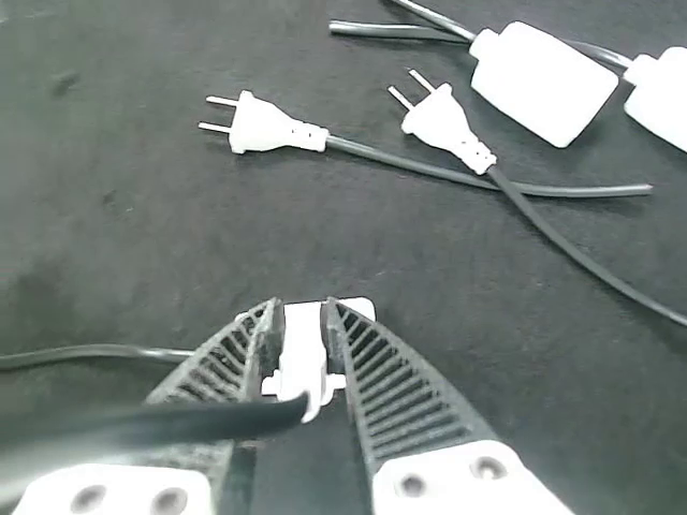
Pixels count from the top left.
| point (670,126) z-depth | 19 cm. |
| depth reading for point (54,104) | 22 cm. |
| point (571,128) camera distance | 19 cm. |
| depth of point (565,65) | 19 cm. |
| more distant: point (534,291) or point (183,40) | Point (183,40). |
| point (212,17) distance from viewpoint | 23 cm. |
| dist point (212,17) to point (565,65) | 15 cm. |
